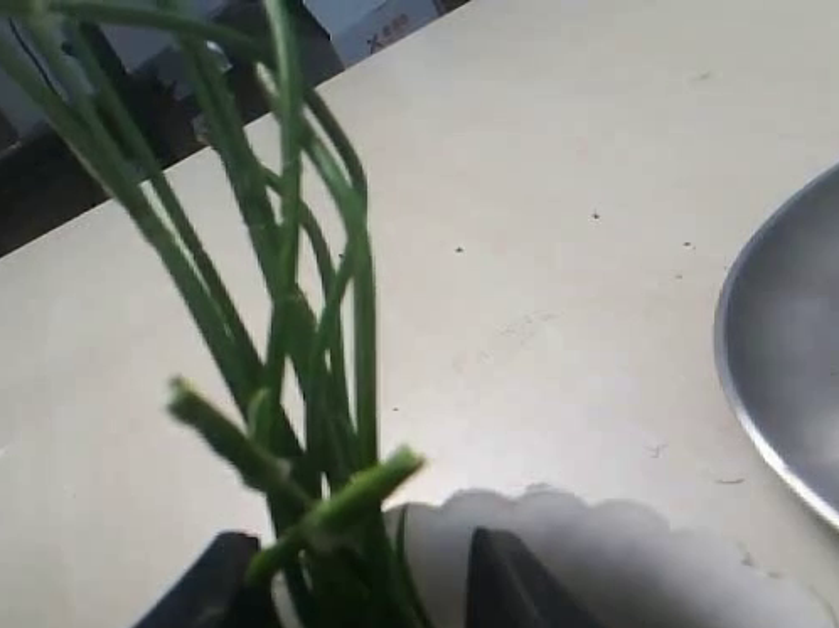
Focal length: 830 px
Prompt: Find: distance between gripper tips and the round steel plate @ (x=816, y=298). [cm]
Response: 22.1 cm in a straight line.

